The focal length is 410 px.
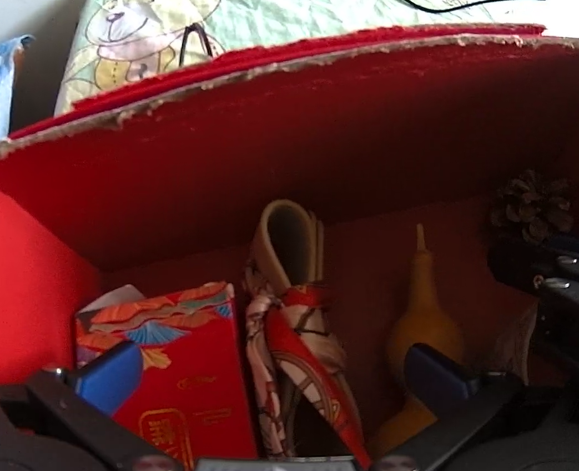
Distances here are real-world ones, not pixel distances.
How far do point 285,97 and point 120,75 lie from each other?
0.805 ft

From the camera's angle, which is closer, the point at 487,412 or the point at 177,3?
the point at 487,412

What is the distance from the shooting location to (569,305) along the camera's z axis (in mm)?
83

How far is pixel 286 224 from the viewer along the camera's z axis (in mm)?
196

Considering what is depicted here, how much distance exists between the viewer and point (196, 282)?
228 millimetres

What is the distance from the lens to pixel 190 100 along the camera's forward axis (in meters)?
0.131

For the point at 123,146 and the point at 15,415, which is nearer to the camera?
the point at 15,415

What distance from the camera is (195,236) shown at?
21.7cm

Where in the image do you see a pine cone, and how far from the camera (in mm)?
(532, 209), 199 mm

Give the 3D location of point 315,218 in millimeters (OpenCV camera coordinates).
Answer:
(14, -9, 226)

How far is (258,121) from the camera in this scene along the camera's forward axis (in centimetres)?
14.9

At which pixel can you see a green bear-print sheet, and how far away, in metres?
(155, 20), 0.349 metres

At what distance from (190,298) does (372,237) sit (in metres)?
0.110

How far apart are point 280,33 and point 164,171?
0.732 ft

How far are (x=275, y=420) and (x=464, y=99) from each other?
150 millimetres

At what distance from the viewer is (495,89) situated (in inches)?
6.13

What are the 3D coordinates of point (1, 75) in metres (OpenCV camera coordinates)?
(-0.321, -0.184, 0.360)

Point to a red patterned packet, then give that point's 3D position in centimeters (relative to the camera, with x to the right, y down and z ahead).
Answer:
(182, 365), at (-4.6, 5.6, 16.9)

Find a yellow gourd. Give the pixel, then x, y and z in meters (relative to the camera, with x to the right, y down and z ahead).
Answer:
[424,320], at (0.062, 0.039, 0.182)

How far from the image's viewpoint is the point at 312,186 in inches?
7.81

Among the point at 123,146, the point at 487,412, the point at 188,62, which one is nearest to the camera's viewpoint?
the point at 487,412

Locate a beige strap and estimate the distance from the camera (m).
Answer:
[293, 237], 0.195 m

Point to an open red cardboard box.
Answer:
(321, 143)
